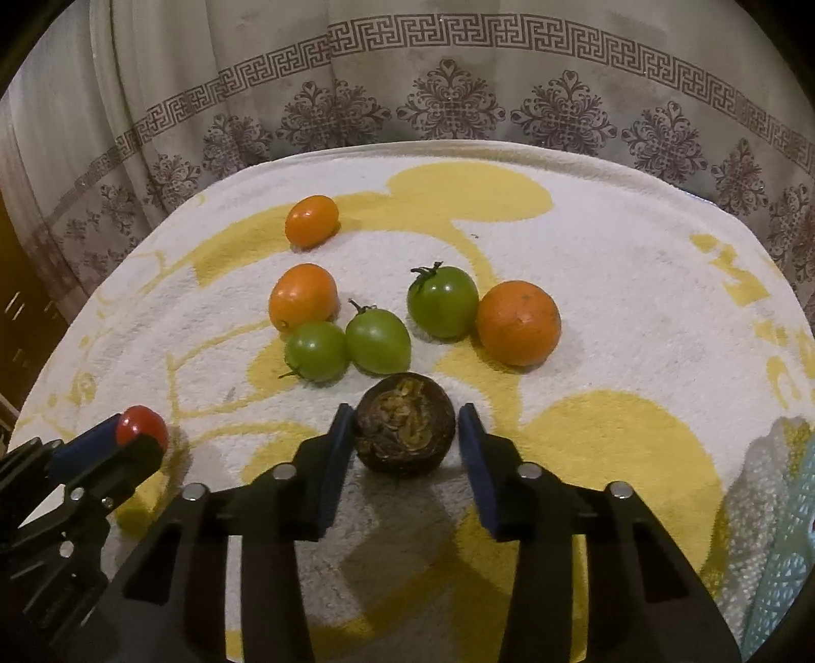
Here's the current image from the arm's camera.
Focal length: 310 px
Input: Which side of the orange fruit at [516, 319], right or left from the camera's view, can a gripper come in from sideways with no risk of bumping the small red tomato at [142, 415]? Return JSON.
Output: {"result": "right"}
Input: Going straight to the small red tomato at [142, 415] from the dark fruit at [406, 417], does the wrist move toward the image's right or left side? Return JSON.
Output: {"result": "left"}
